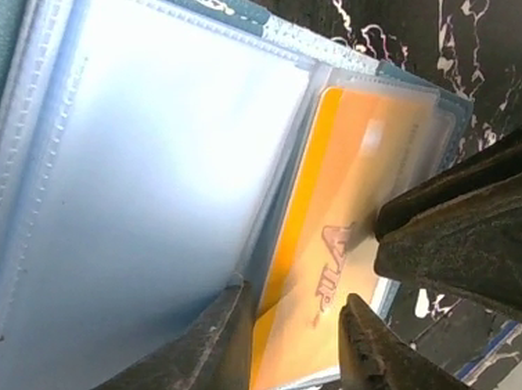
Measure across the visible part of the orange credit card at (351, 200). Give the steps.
Real size ≈ 9.1 cm
Endpoints: (295, 382), (385, 94)
Size in the image = √((385 - 295)² + (382 - 94)²) = 302 px
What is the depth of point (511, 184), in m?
0.143
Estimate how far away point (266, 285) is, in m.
0.155
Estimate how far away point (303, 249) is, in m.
0.160
